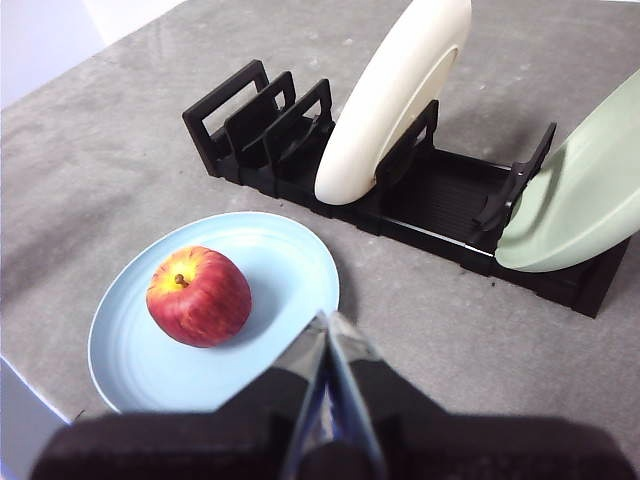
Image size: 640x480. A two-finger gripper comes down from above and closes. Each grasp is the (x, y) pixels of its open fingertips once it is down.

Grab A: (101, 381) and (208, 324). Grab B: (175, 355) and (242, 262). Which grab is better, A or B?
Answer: B

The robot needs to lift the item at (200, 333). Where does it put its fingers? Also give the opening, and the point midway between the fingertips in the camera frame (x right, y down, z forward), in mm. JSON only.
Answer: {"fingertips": [[146, 335], [253, 268]], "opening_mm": 90, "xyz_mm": [-95, 47, 340]}

